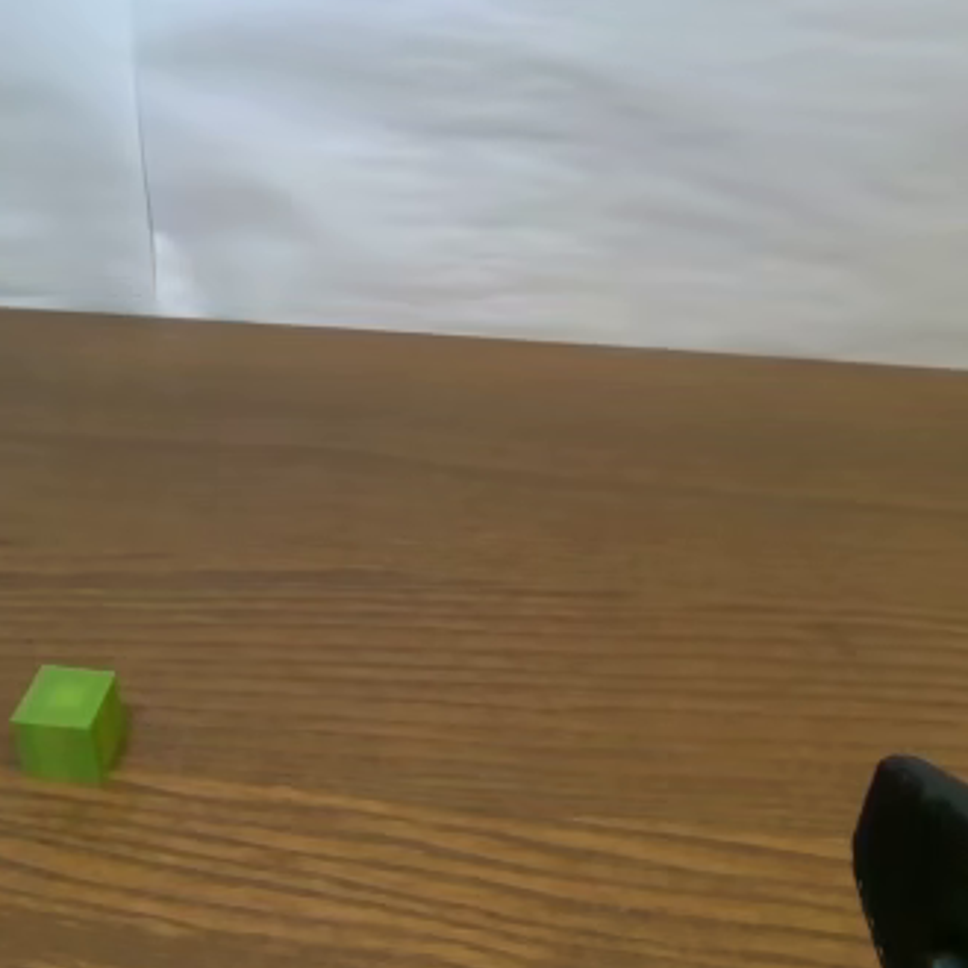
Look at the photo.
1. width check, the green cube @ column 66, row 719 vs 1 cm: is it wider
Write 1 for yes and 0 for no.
1
